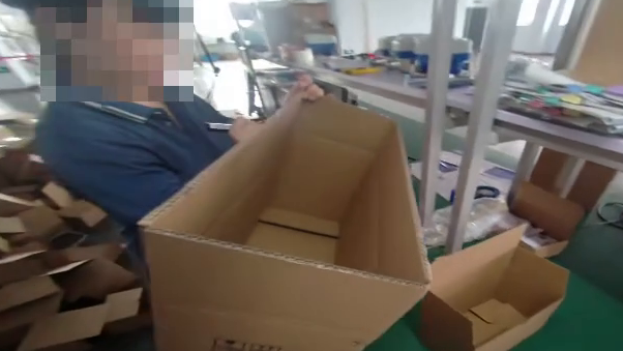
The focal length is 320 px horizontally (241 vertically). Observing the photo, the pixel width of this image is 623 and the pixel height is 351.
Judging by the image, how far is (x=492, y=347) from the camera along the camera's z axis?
0.428 meters

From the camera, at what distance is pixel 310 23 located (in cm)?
180.4

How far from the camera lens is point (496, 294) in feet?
1.891

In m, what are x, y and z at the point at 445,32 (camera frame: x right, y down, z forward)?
(0.228, -0.312, 0.590)

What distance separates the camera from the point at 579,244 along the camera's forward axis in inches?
30.34

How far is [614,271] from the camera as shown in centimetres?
63.4

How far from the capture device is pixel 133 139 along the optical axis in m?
0.672

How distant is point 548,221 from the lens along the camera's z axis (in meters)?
0.718

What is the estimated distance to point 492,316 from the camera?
539 mm

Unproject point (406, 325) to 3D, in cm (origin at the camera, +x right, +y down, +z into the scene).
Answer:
(18.1, 39.1, 55.4)

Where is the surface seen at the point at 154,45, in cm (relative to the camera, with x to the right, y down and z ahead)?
(-47.5, -52.1, 129.9)

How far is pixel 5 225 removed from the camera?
2.187 metres
